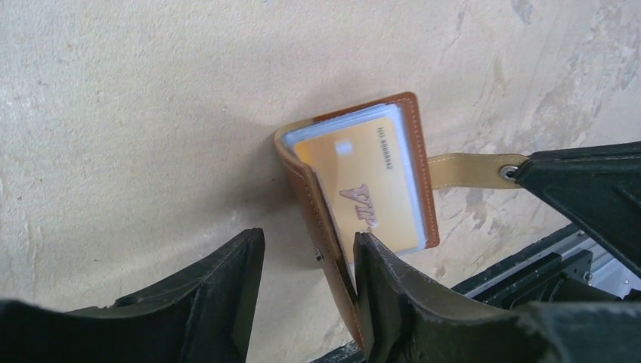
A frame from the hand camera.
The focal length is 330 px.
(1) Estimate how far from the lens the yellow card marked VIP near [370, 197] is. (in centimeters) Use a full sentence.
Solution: Along the camera's viewing axis, the yellow card marked VIP near [370, 197] is 17 cm out.
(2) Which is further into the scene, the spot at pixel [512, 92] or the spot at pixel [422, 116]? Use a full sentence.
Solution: As for the spot at pixel [512, 92] and the spot at pixel [422, 116], the farther away is the spot at pixel [512, 92].
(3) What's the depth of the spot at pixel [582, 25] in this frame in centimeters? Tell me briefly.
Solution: The depth of the spot at pixel [582, 25] is 33 cm.
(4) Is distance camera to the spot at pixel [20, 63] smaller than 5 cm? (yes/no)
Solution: No
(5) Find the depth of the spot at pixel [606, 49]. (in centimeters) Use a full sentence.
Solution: Relative to the camera, the spot at pixel [606, 49] sits at a depth of 37 cm.
